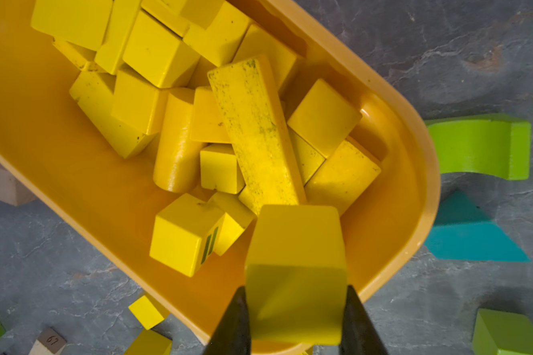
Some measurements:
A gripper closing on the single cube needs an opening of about 31 millimetres.
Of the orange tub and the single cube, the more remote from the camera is the orange tub.
